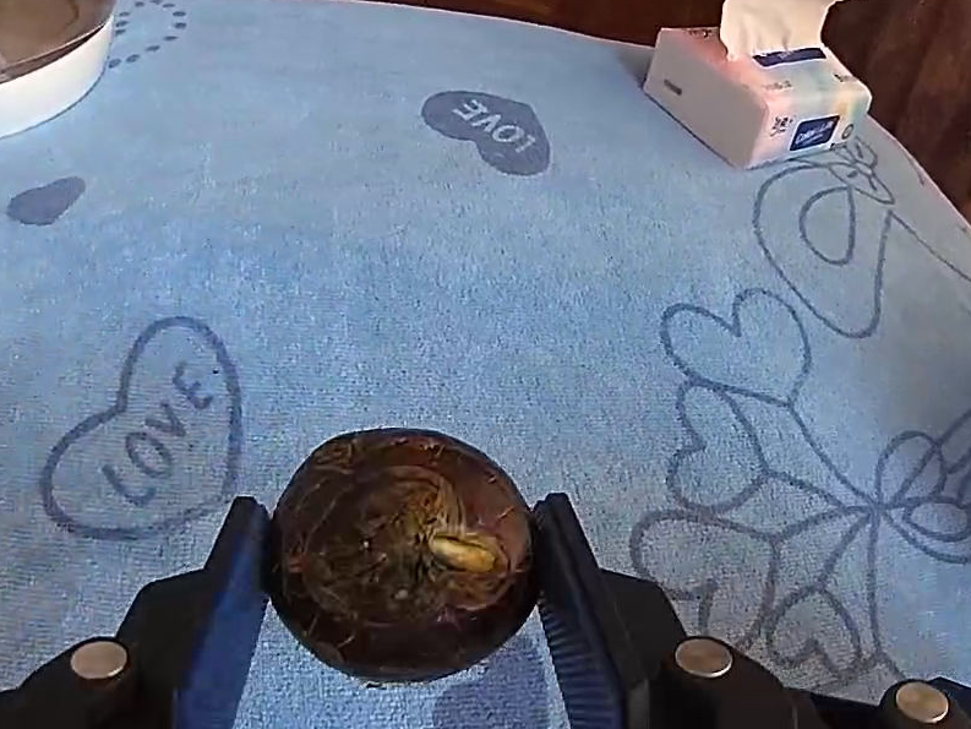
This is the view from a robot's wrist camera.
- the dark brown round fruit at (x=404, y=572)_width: 0.039 m
